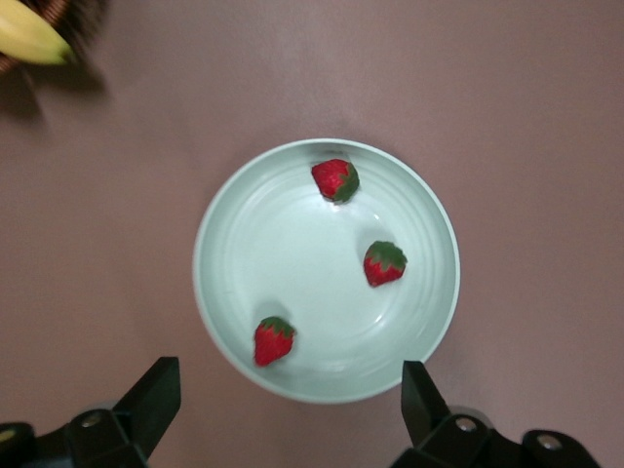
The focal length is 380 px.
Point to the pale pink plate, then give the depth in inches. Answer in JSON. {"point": null, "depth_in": null}
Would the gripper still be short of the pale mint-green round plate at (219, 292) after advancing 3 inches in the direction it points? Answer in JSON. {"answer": true}
